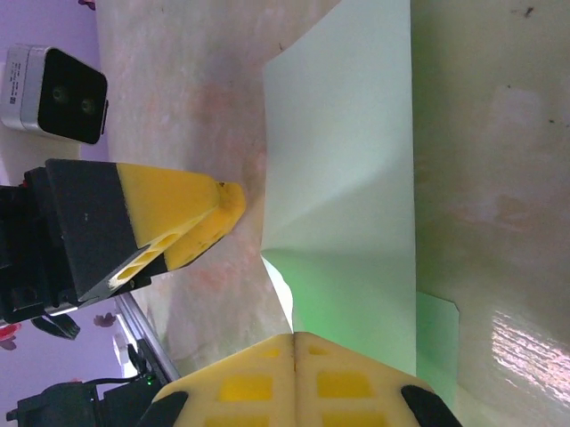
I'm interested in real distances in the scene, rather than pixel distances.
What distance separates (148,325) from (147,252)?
0.395 metres

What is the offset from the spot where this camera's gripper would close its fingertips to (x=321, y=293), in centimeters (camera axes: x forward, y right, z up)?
(6.8, 1.4, 0.0)

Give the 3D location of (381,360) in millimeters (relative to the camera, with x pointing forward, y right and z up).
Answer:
(136, 37, -58)

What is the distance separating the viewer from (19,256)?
0.144 m

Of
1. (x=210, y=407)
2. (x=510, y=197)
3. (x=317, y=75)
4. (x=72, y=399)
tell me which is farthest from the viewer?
(x=72, y=399)

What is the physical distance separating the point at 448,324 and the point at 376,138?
69 millimetres

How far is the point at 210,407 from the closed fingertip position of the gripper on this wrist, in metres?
0.037

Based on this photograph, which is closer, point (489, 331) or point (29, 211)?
point (489, 331)

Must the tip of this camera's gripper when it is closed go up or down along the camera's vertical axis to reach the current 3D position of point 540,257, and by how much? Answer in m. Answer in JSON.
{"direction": "up", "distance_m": 0.025}

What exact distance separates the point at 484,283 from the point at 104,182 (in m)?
0.139

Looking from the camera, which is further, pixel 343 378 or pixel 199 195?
pixel 199 195

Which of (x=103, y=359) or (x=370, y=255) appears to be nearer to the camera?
(x=370, y=255)

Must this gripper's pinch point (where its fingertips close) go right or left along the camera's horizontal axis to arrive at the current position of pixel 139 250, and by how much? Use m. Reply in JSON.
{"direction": "left", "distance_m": 0.060}

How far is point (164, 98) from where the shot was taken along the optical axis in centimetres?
31.2

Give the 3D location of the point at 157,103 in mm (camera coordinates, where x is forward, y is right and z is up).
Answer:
(330, -125, 106)

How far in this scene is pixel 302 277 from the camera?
0.172m

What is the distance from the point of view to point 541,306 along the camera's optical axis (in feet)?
0.299

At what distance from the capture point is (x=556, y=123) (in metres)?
0.084

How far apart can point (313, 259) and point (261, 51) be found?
0.111 m

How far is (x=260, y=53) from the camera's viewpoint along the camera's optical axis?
0.182 m

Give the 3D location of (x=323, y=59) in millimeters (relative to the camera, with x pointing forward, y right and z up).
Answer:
(144, 15, 65)

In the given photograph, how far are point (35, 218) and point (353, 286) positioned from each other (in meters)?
0.142

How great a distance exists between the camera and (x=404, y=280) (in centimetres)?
12.4

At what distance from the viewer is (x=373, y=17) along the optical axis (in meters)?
0.122

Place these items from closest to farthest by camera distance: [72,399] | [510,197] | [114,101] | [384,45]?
1. [510,197]
2. [384,45]
3. [72,399]
4. [114,101]

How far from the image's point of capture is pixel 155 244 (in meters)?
0.144

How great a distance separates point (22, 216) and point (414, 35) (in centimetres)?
17.8
